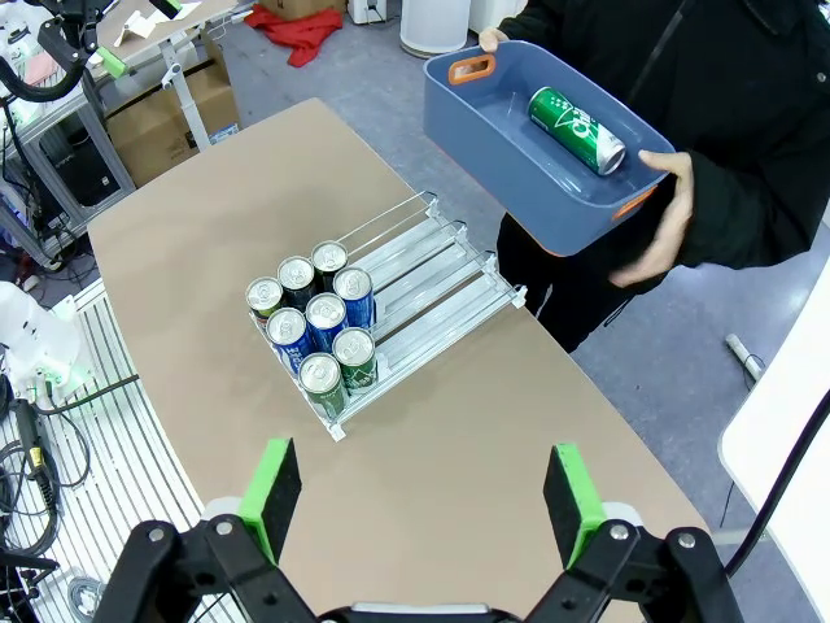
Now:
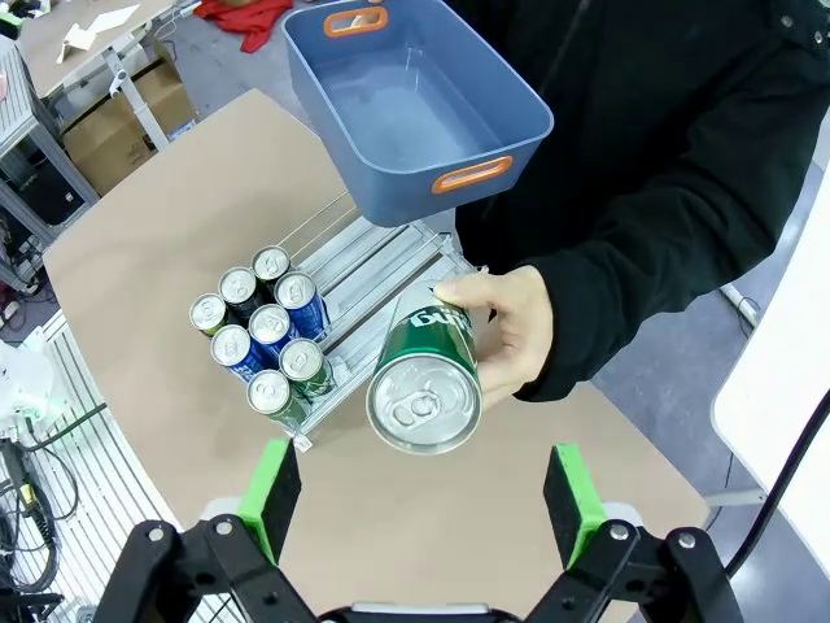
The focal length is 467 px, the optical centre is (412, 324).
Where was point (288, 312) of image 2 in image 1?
[345, 302]
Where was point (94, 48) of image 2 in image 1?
[152, 37]
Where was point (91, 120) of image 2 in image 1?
[136, 109]
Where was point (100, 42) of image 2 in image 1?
[159, 32]
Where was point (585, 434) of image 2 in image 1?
[603, 451]
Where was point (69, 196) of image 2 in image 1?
[105, 180]
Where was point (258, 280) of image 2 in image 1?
[316, 271]
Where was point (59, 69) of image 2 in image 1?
[116, 52]
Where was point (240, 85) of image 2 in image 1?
[285, 97]
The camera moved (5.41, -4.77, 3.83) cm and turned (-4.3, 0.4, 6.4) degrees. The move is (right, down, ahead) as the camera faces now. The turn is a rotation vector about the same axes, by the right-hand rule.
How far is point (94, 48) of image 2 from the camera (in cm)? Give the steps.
Same point in image 1: (152, 37)
Lens distortion: too large to triangulate
Depth by eye ≈ 111.6 cm
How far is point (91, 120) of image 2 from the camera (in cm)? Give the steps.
Same point in image 1: (136, 109)
Lens distortion: too large to triangulate
Depth by eye ≈ 153.3 cm
